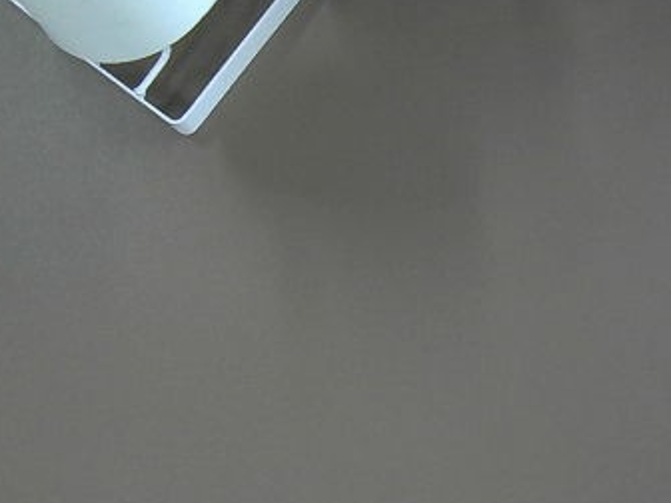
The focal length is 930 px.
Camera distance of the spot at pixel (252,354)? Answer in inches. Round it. 15 inches
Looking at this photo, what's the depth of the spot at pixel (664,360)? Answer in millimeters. 353 millimeters
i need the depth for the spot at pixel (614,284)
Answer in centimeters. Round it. 36 centimeters
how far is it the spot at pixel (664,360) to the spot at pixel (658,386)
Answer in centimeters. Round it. 1 centimeter
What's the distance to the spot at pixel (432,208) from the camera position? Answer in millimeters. 387 millimeters
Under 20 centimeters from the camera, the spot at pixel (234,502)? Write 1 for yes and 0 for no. 0
